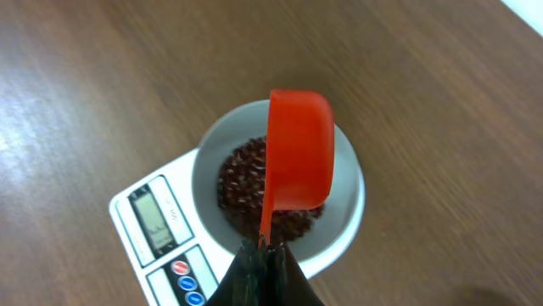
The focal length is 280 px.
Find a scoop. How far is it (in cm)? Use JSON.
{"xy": [300, 118], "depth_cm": 10.7}
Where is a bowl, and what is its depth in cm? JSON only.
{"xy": [319, 246], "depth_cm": 19.1}
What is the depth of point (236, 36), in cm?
33.5
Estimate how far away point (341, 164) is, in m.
0.21
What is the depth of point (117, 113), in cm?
30.5
